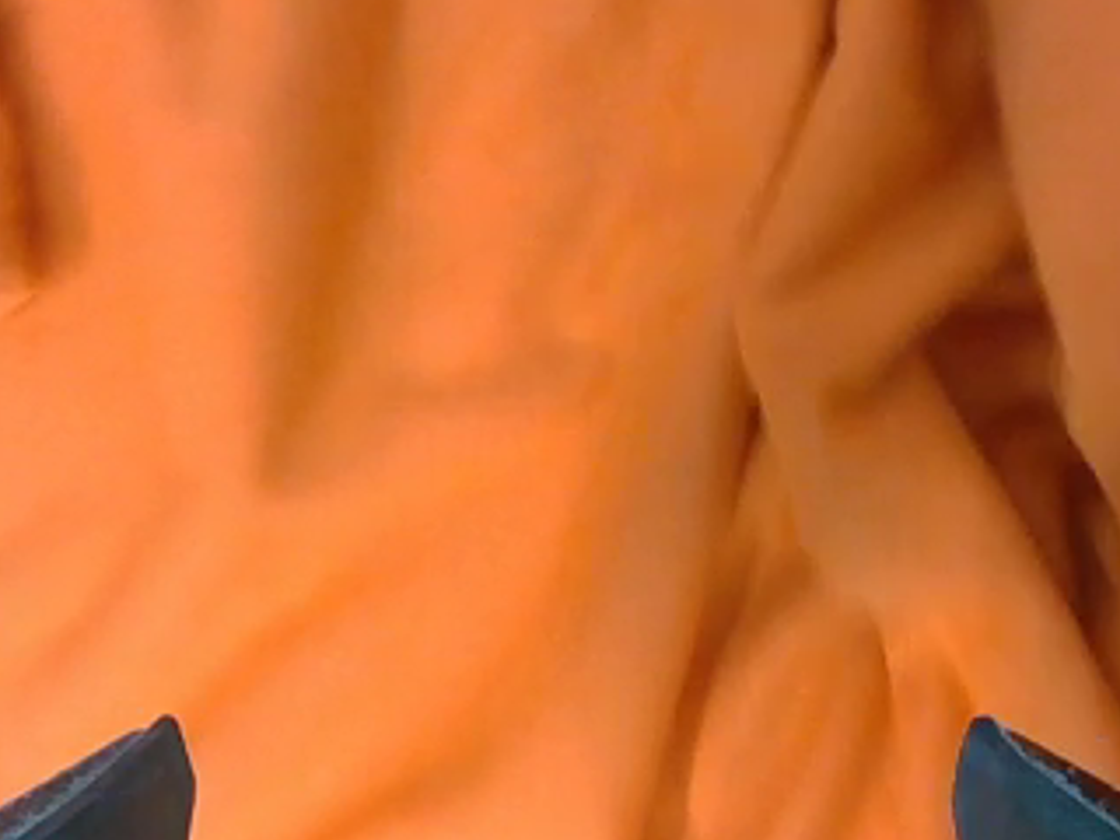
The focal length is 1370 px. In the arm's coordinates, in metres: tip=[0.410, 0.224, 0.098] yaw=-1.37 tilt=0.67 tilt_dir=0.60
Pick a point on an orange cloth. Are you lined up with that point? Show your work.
Orange cloth: pixel (572, 285)
Spot straight below the gripper: (704, 601)
Offset right in the picture ≈ -0.020 m
Offset up in the picture ≈ 0.048 m
Picture right, in the arm's axes = (cos(yaw), sin(yaw)) = (cos(-1.37), sin(-1.37)) = (0.199, -0.980)
Picture up, in the arm's axes = (-sin(yaw), cos(yaw)) = (0.980, 0.199)
Move = offset right × picture right + offset up × picture up = -0.020 × (0.199, -0.980) + 0.048 × (0.980, 0.199) = (0.043, 0.029) m
New position = tip + move = (0.410, 0.224) + (0.043, 0.029) = (0.453, 0.253) m
Distance to move = √(0.043² + 0.029²) = 0.052 m
Lined up (within 0.02 m)? 0.052 ≥ 0.02, so no
